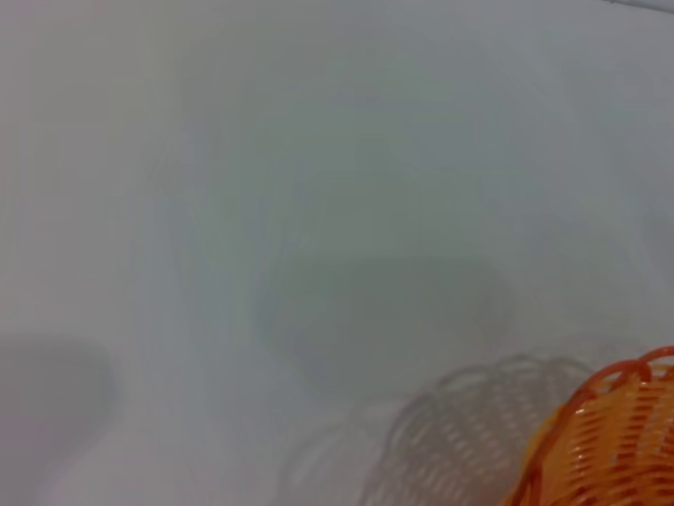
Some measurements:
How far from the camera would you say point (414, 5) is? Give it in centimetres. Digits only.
34.7
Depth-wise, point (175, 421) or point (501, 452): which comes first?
point (175, 421)
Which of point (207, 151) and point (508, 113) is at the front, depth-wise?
point (207, 151)
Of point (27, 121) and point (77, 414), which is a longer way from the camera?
point (27, 121)
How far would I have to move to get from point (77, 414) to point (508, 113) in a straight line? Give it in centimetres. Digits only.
24.7
